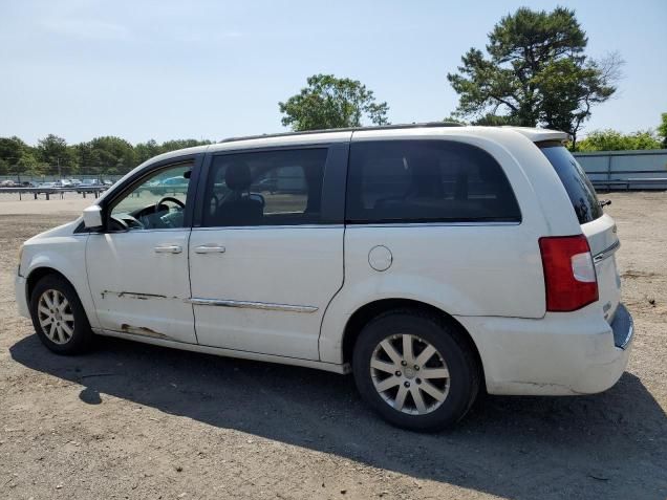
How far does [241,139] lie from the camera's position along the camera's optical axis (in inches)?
166

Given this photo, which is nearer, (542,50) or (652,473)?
(652,473)

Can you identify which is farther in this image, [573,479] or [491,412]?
[491,412]

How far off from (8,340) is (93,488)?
320 centimetres

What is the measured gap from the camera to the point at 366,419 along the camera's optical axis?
359 cm

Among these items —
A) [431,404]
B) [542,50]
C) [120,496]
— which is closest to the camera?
[120,496]

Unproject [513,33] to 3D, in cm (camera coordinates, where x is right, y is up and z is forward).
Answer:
(1769, 2135, 5355)

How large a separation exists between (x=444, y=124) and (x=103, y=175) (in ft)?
214

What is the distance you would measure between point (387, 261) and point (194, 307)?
63.1 inches

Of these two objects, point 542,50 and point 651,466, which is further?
point 542,50

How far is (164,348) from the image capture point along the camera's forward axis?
16.7ft

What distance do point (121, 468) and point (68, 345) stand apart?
2.12 metres

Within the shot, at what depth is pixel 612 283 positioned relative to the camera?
133 inches

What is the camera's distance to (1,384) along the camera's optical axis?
170 inches

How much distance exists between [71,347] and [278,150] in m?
2.65

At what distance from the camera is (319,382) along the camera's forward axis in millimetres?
4249

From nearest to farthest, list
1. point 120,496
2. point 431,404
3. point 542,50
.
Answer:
1. point 120,496
2. point 431,404
3. point 542,50

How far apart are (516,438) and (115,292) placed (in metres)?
3.21

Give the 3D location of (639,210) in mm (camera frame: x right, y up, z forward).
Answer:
(9981, 1301, 17763)

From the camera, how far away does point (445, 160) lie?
329 centimetres

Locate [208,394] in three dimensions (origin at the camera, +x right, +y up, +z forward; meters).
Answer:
(-0.93, -1.08, 4.06)

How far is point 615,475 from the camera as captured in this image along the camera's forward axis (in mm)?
2875

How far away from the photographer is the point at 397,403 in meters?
3.40
